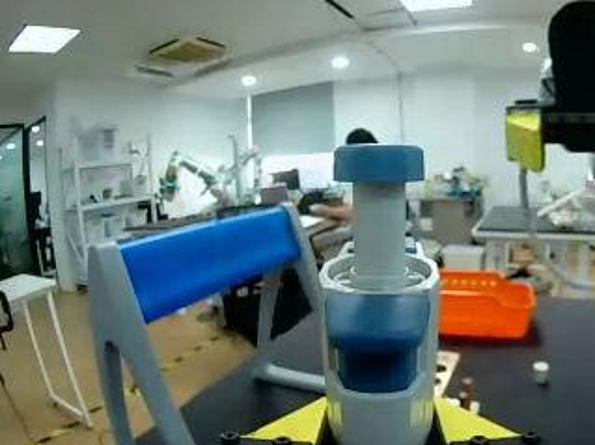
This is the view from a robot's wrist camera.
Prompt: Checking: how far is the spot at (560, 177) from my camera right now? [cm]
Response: around 447.8 centimetres

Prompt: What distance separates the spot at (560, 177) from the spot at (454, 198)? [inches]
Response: around 78.6 inches

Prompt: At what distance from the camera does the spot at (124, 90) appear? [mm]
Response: around 4890 millimetres

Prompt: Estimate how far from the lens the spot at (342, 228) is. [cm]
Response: around 291.8 centimetres

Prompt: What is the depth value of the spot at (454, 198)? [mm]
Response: around 3919 millimetres

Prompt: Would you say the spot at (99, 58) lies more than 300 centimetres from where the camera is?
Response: yes

